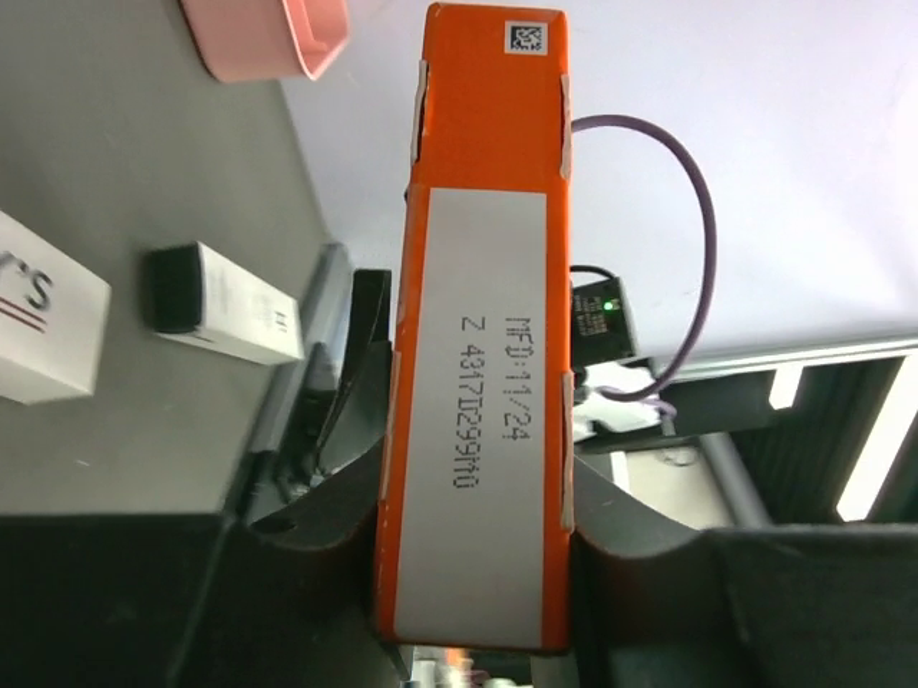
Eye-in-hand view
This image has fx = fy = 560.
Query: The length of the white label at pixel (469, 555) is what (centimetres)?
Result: 6.3 centimetres
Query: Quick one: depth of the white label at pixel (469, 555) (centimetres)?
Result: 7.3 centimetres
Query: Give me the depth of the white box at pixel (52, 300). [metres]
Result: 0.233 metres
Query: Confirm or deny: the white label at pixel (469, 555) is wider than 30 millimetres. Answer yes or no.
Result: No
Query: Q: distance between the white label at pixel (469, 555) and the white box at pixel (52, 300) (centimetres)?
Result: 24.1 centimetres
